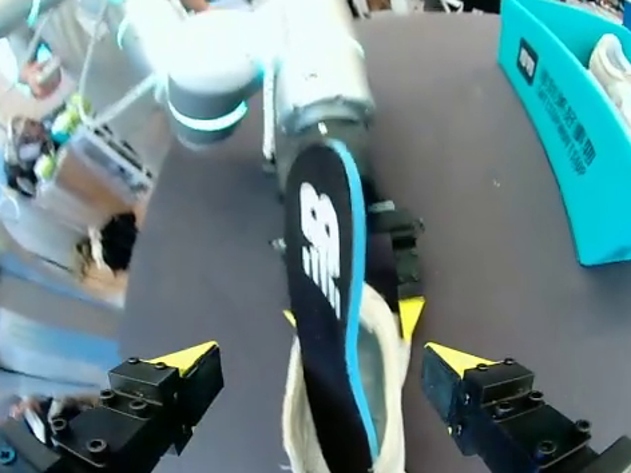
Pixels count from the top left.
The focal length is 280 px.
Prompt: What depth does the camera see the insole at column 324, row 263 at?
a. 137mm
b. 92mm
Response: a

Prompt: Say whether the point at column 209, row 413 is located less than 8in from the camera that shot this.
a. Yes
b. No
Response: b

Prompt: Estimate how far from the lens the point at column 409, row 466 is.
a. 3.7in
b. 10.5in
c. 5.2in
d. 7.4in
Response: d

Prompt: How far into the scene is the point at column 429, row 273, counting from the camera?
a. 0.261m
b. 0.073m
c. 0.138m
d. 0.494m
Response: a

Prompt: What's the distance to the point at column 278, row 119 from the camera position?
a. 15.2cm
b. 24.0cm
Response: b

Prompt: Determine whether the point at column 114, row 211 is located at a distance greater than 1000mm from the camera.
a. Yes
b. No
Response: a

